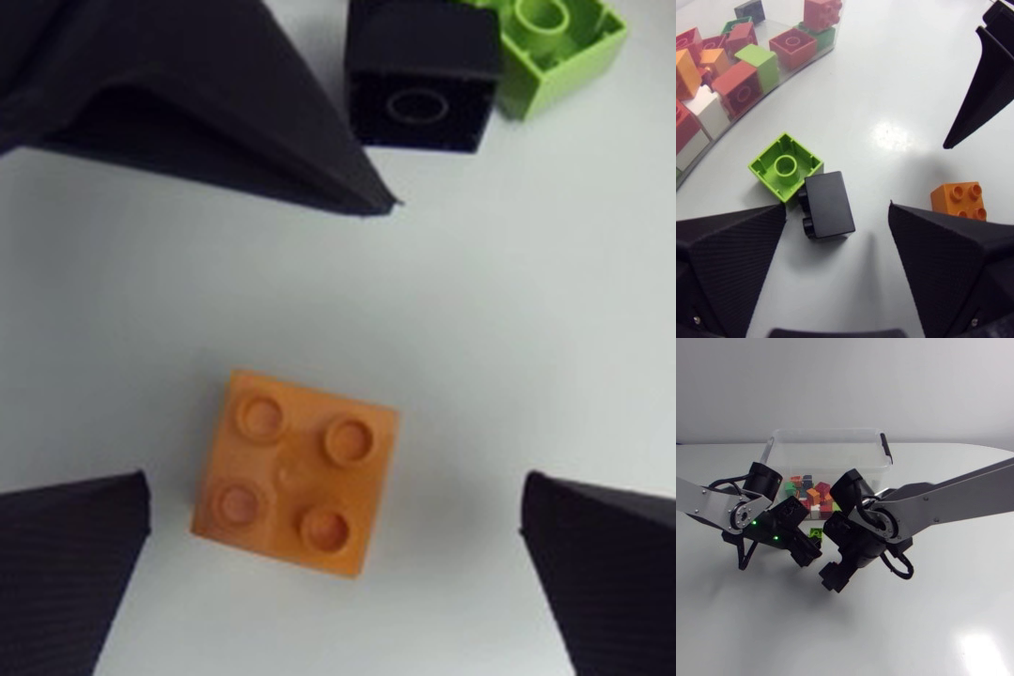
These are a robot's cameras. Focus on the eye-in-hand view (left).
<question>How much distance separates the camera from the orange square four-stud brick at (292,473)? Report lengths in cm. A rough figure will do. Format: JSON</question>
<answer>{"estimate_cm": 11}</answer>
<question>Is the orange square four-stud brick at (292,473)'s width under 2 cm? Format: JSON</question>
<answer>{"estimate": false}</answer>
